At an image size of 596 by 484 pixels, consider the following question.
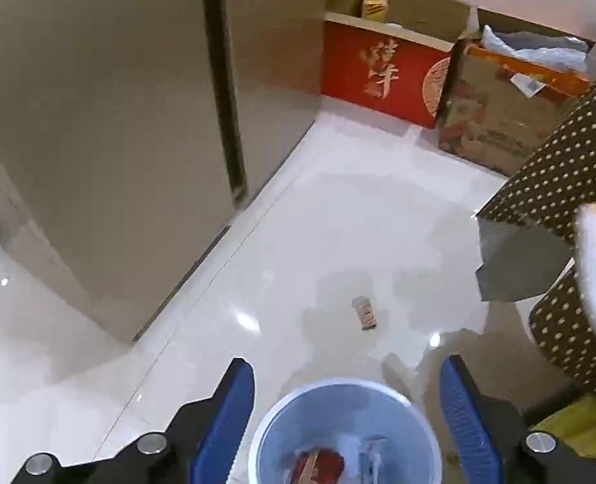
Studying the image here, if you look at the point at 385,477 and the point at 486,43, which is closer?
the point at 385,477

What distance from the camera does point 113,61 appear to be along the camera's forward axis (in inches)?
19.36

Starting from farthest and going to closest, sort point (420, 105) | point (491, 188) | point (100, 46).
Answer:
point (420, 105), point (491, 188), point (100, 46)

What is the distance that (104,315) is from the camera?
69.3cm

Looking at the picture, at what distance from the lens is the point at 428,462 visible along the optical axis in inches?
17.74

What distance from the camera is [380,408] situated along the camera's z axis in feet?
1.759

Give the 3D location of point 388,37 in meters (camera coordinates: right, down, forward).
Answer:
(0.251, -0.615, 1.079)

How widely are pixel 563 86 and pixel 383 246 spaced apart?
67.7 centimetres

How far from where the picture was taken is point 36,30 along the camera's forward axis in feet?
1.169

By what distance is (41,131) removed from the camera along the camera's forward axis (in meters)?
0.434

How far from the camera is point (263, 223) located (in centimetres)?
103.0

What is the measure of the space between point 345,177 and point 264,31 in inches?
19.25

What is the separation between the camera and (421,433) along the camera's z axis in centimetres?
47.3

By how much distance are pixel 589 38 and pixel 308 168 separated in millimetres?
1009

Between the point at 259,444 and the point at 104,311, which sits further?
the point at 104,311

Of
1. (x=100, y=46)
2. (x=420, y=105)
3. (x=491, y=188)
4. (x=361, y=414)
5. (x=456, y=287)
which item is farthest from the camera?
(x=420, y=105)

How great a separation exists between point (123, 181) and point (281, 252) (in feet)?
1.489

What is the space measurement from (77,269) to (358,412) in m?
0.499

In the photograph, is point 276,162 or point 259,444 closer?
point 259,444

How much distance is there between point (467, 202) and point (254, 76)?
669mm

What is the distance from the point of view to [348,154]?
119.6 centimetres

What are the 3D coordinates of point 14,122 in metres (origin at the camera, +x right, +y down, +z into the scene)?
(-0.349, -0.148, 0.391)

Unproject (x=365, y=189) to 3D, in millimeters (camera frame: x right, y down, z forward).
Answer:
(183, -147, 1102)
